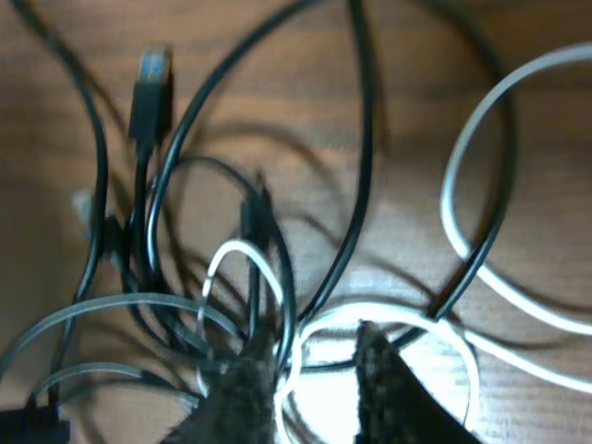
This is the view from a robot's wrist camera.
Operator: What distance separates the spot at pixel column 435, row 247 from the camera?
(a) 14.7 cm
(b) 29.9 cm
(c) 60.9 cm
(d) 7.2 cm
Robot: a
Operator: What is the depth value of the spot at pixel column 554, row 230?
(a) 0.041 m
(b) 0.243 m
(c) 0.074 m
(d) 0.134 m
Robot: d
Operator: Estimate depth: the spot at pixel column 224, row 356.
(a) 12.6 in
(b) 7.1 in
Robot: b
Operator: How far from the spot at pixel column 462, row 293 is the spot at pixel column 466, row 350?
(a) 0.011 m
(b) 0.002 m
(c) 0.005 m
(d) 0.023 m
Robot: d
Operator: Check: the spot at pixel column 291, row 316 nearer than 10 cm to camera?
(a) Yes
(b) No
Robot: b
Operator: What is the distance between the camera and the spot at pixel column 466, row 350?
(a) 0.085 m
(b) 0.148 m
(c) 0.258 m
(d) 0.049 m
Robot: b
